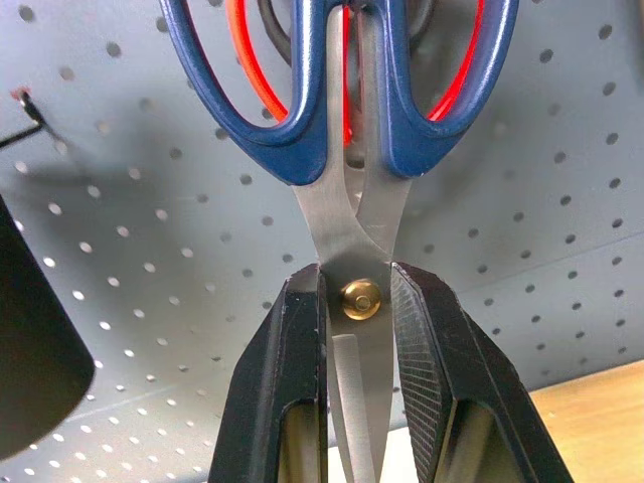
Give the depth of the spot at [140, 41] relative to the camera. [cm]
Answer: About 15.8 centimetres.
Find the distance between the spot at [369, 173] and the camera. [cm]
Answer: The depth is 9.0 centimetres.
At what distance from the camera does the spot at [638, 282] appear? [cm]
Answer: The depth is 22.6 centimetres.
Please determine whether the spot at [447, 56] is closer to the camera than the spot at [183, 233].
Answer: yes
